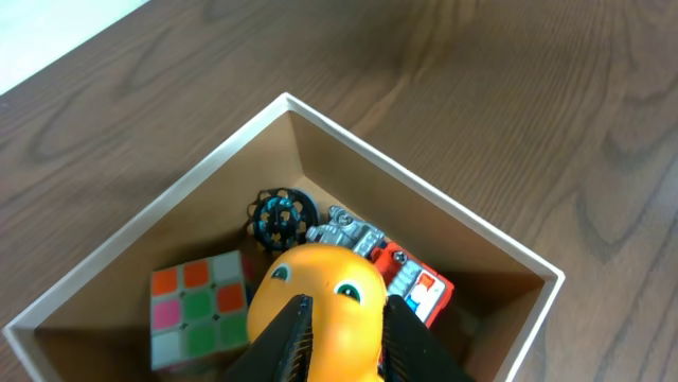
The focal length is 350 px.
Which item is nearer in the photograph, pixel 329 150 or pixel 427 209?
pixel 427 209

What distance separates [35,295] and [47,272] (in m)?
0.019

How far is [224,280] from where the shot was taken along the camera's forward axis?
211 millimetres

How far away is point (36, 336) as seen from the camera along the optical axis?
16.8 centimetres

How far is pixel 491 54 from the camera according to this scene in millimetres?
375

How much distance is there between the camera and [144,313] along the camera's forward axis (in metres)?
0.234

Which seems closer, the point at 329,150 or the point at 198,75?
the point at 329,150

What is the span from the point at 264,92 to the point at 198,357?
0.851 ft

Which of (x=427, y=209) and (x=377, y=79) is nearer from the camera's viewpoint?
(x=427, y=209)

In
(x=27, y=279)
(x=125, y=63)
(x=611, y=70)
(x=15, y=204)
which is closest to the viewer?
(x=27, y=279)

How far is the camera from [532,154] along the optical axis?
314 millimetres

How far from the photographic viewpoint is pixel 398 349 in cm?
6.6

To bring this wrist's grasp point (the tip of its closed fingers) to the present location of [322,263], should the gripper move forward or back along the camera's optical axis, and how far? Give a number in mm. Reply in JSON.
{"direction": "forward", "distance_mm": 35}

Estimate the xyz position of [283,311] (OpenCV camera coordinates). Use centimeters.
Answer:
(-1.4, 2.9, 8.2)

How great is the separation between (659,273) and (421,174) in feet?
0.639

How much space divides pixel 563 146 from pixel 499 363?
0.238 meters

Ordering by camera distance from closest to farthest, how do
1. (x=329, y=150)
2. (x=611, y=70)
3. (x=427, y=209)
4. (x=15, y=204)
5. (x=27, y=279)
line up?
(x=427, y=209)
(x=329, y=150)
(x=27, y=279)
(x=15, y=204)
(x=611, y=70)

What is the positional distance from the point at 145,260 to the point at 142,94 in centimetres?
23.6

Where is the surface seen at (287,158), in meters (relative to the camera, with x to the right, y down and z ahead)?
(-0.042, -0.026, 0.270)

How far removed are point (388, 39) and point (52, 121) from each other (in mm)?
371

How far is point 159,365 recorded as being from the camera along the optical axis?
191 mm

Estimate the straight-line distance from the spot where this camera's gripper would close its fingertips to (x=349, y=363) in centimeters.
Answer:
2.7

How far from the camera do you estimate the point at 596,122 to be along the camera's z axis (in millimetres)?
328

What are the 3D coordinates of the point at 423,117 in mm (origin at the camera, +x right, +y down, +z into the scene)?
(80, -74, 339)

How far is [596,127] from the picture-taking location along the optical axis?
325mm

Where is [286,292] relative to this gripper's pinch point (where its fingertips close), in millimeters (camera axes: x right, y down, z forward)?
(-19, 3, 32)

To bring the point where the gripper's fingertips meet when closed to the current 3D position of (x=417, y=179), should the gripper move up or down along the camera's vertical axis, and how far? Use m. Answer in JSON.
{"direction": "up", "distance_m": 0.041}
